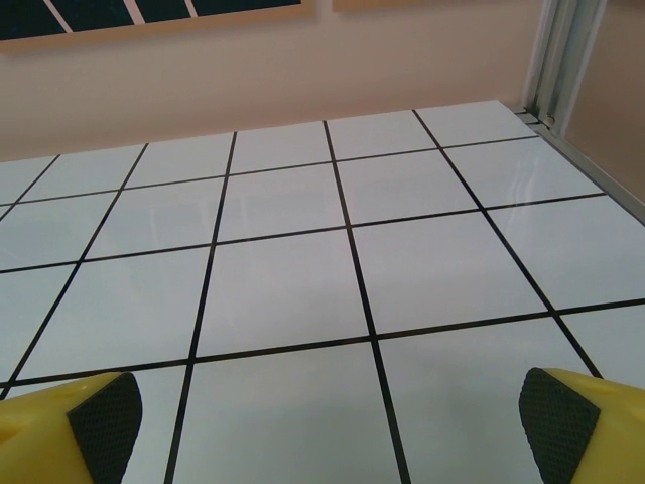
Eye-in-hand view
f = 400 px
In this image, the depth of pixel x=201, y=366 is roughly 21cm.
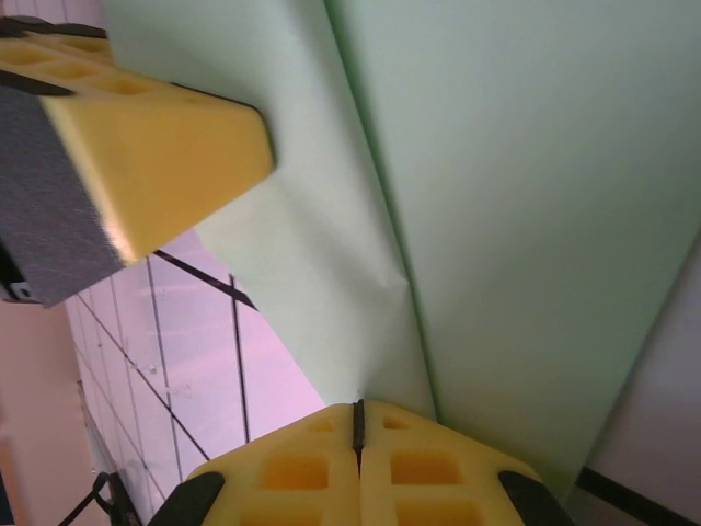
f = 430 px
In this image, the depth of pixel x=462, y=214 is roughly 7cm.
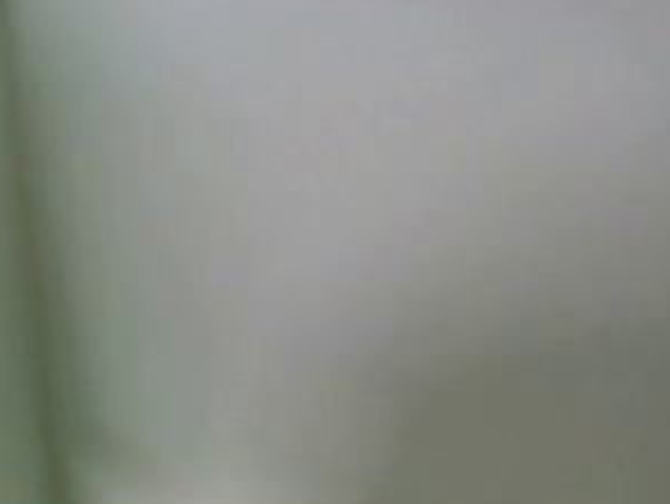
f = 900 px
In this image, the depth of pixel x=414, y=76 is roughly 8cm.
